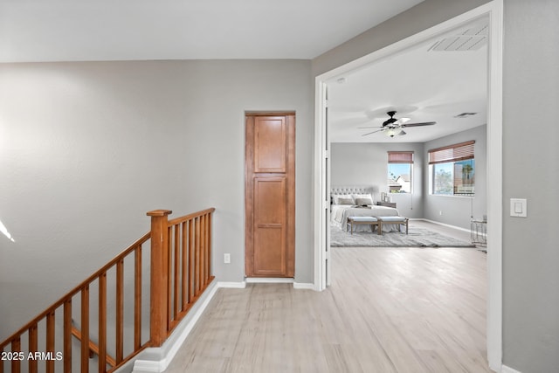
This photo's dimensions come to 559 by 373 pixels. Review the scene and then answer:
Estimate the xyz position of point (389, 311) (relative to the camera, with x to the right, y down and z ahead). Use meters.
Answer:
(1.02, 1.15, 2.29)

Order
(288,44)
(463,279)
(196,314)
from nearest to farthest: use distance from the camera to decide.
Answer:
1. (196,314)
2. (288,44)
3. (463,279)

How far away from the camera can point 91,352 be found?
2984mm

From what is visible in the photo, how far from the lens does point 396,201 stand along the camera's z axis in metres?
8.35

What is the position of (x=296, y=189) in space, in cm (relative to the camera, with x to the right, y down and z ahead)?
(20, 3, 290)

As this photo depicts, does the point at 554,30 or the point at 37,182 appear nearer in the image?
the point at 554,30

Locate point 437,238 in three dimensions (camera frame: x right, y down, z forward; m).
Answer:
(3.38, 1.12, 5.32)

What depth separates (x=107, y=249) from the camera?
9.68ft

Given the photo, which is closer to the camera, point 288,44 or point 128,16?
point 128,16

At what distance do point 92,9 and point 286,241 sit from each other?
285 cm

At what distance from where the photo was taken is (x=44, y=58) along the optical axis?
9.40 ft

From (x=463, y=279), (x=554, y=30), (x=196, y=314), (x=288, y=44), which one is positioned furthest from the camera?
(x=463, y=279)

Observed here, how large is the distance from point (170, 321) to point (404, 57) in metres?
3.58

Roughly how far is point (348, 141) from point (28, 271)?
7986 mm

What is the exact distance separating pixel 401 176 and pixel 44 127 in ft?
29.1

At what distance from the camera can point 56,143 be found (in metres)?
2.97

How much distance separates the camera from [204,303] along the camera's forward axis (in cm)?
240

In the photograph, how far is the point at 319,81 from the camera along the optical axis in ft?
9.07

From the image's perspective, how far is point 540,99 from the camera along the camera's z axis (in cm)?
143

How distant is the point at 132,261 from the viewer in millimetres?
2895

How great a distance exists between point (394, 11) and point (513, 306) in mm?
2312

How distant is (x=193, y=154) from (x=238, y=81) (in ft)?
3.28

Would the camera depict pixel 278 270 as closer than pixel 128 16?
No
